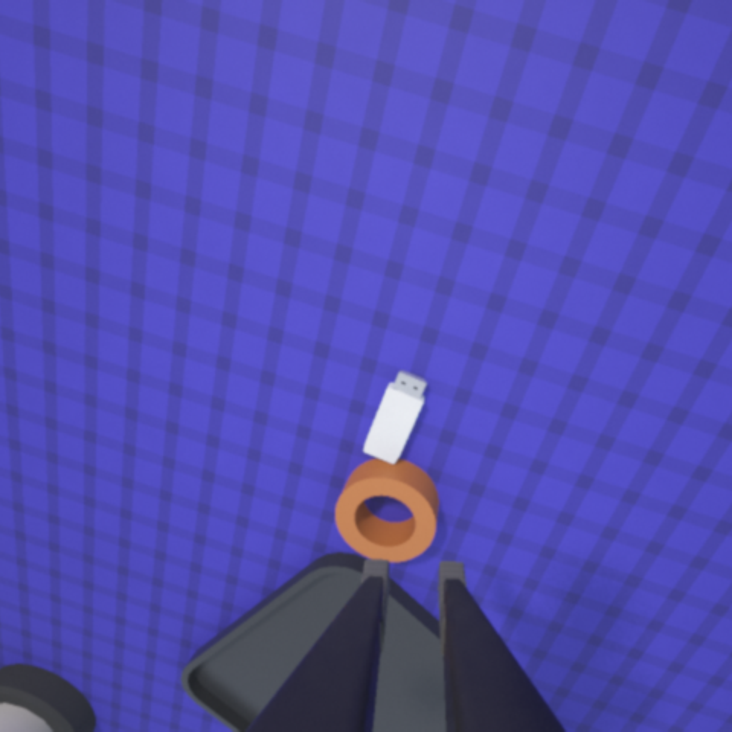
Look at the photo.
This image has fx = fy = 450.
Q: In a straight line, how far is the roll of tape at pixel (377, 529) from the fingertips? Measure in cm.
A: 9.8
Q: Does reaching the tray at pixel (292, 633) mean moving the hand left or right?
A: left
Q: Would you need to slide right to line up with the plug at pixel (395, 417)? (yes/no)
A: no
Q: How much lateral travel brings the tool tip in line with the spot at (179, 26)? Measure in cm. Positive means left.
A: +9.6
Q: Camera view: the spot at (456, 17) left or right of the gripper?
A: right
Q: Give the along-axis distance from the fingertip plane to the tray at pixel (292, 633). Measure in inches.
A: 4.3
